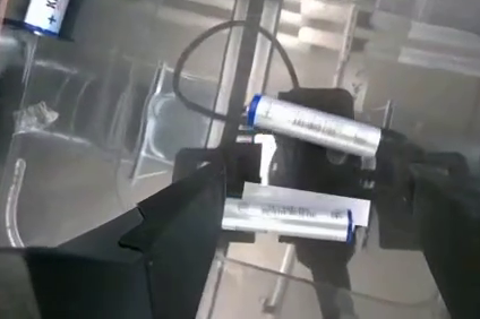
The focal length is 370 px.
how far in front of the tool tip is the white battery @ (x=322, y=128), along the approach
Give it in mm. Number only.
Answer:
15
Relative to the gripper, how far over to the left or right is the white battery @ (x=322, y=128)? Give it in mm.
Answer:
2 right
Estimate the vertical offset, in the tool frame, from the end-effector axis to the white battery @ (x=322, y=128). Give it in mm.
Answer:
12 up
